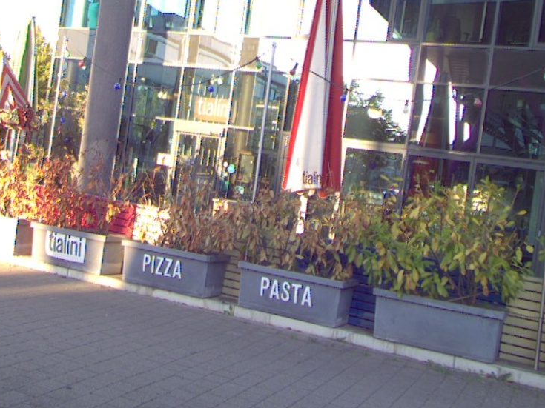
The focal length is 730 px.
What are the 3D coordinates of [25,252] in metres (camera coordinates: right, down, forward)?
(-2.87, 0.55, 8.22)

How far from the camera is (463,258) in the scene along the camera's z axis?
244 inches

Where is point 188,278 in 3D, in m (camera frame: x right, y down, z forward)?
(-0.84, 0.71, 7.18)

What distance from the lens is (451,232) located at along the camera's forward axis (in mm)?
6203

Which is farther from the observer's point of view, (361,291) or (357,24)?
(357,24)

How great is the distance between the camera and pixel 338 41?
35.4 feet

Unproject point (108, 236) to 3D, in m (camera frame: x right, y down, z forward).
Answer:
(-1.84, 0.35, 8.03)

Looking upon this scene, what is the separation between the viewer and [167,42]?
56.9ft

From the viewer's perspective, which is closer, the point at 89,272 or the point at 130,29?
the point at 89,272

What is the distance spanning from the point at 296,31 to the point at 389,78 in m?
2.30

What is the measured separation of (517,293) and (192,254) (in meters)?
2.92

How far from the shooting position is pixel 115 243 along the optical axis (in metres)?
7.75

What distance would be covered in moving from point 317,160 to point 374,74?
5.49 m

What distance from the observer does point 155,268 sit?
7.32 metres

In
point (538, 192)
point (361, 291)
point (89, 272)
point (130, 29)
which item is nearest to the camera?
point (361, 291)

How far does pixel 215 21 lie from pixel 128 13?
543 centimetres

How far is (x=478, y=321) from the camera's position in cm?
622

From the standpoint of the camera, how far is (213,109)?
1737cm

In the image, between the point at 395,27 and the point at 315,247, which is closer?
the point at 315,247

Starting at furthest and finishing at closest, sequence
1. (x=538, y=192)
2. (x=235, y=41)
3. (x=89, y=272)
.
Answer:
(x=235, y=41)
(x=538, y=192)
(x=89, y=272)

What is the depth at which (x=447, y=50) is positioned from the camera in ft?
49.1

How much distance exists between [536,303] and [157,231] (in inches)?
147

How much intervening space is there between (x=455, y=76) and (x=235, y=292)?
8.94m
